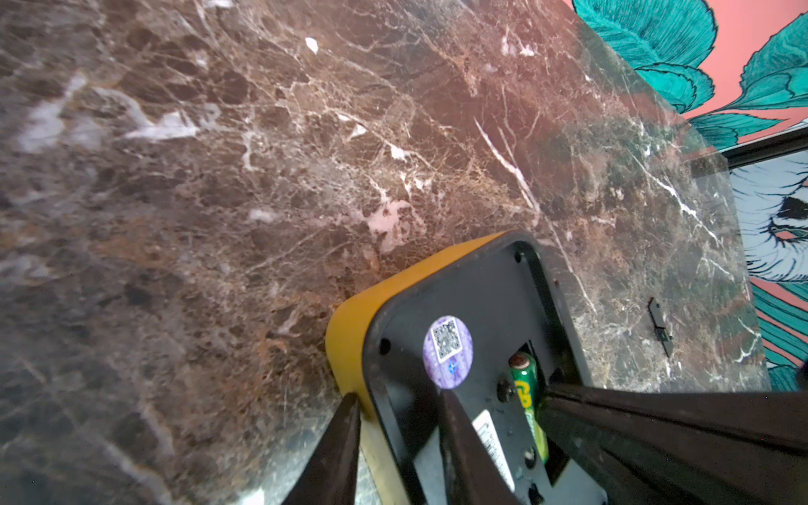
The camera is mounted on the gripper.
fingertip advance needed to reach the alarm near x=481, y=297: 0.03 m
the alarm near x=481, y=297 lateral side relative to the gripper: Right
